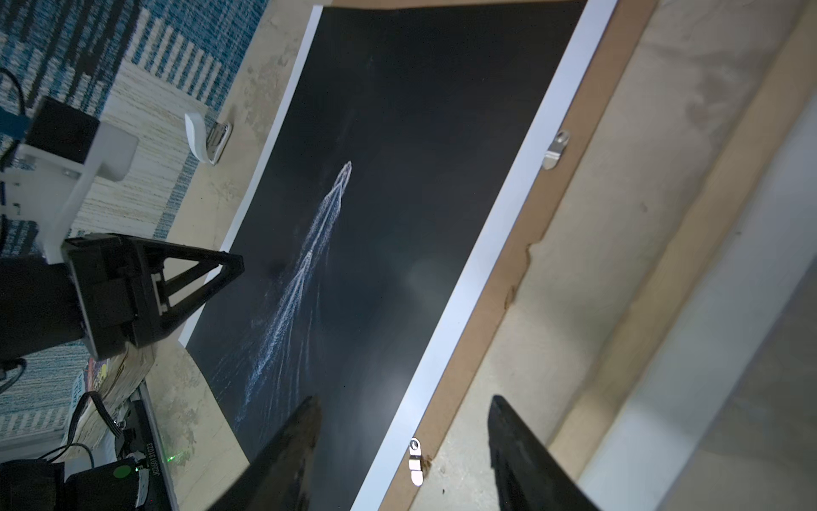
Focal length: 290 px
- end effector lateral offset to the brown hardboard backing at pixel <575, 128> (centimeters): right by 9.9
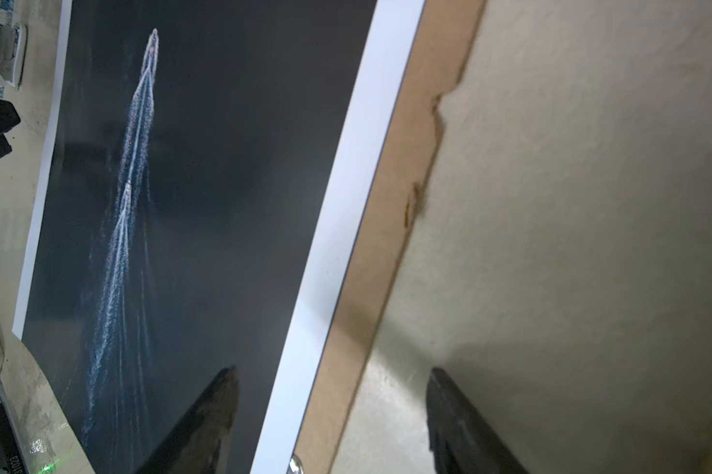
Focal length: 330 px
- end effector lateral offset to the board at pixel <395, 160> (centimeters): right by 2.2
